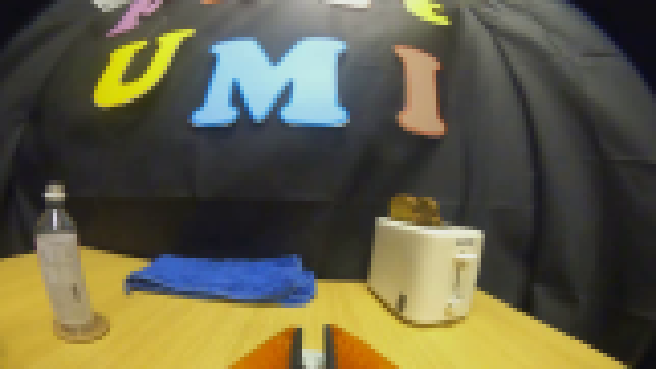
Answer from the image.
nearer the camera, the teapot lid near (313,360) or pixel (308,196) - the teapot lid near (313,360)
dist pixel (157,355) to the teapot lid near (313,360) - 22.5cm
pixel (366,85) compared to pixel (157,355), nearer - pixel (157,355)
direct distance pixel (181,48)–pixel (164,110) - 23.7cm
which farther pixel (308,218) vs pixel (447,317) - pixel (308,218)
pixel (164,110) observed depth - 47.8cm
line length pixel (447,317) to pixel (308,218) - 34.5cm
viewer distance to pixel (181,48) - 50.6cm
